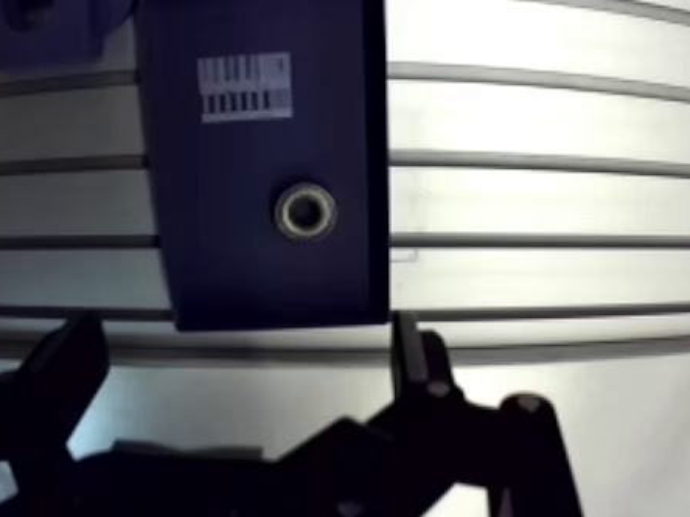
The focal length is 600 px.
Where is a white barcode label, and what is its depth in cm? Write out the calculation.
Position in the image: (246, 78)
Edges: (200, 90), (292, 84)
Apparent size = sqrt((292 - 200)**2 + (90 - 84)**2) = 92 px
True size ~ 5.1 cm
Depth = focal length * true size / apparent size = 600 * 5.1 / 92 = 33.3 cm
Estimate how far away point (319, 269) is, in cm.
35.1
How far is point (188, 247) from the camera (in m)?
0.34
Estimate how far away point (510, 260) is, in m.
0.36
